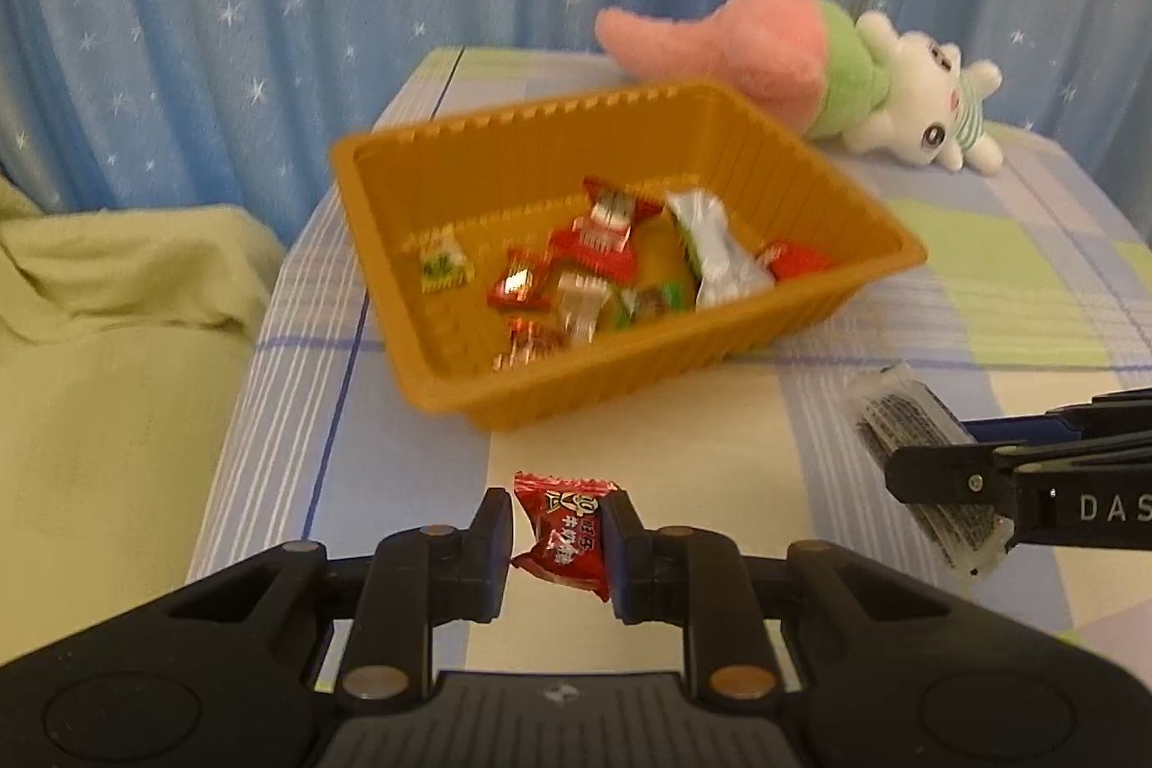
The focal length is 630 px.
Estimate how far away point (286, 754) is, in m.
0.046
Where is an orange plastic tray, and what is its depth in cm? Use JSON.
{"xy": [499, 174], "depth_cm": 38.2}
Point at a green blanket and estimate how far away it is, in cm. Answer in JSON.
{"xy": [79, 352], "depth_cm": 75.5}
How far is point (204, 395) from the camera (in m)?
0.719
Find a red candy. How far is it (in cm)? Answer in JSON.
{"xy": [564, 507], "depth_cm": 15.5}
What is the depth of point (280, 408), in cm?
29.4
